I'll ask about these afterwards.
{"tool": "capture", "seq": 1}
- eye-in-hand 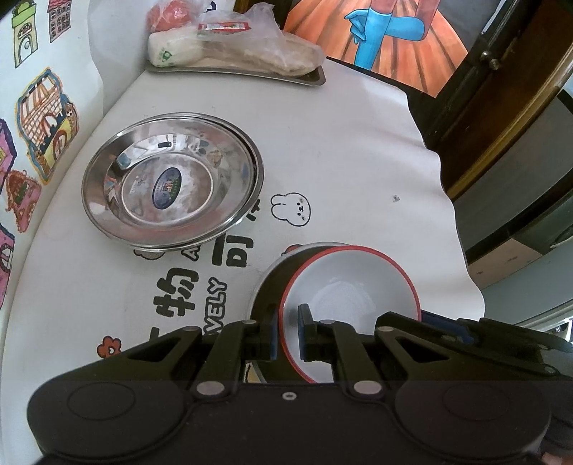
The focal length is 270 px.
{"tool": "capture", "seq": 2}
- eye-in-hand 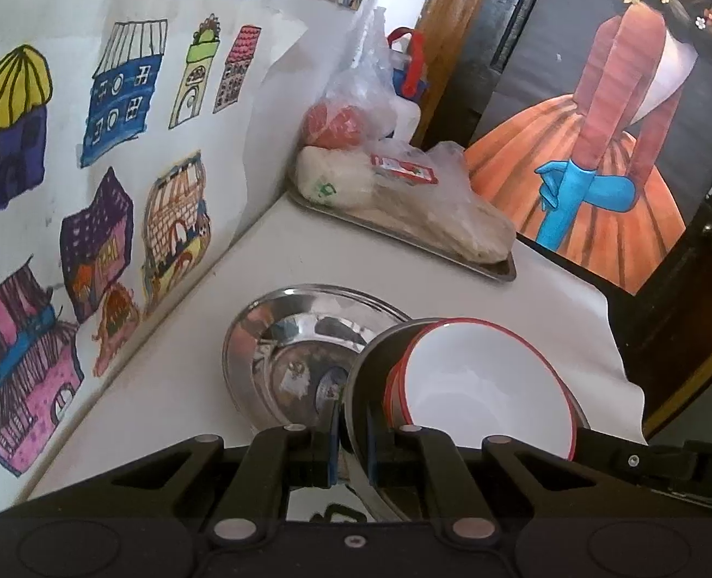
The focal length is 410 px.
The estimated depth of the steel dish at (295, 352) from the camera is 28.7 centimetres.
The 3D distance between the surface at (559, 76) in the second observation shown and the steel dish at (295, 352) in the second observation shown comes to 77.7 centimetres.
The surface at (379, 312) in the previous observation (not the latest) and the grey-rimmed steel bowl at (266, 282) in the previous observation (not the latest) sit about 8.0 centimetres from each other.
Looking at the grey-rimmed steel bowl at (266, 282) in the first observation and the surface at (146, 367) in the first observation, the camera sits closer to the surface at (146, 367) in the first observation.
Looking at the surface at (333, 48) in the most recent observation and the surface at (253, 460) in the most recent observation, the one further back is the surface at (333, 48) in the most recent observation.
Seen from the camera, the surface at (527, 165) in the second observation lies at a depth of 80.6 centimetres.
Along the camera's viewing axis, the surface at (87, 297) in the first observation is 17.0 centimetres out.
